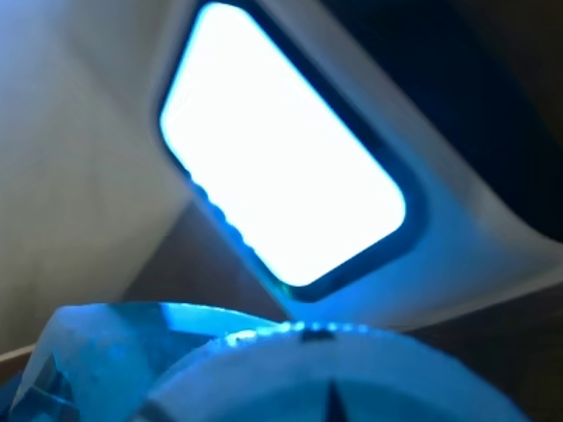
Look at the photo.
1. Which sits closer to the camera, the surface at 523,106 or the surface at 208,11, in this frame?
the surface at 208,11
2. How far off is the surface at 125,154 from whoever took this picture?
263 mm
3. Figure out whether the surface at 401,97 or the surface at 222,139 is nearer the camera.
the surface at 401,97
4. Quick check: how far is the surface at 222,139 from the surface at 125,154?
144 mm
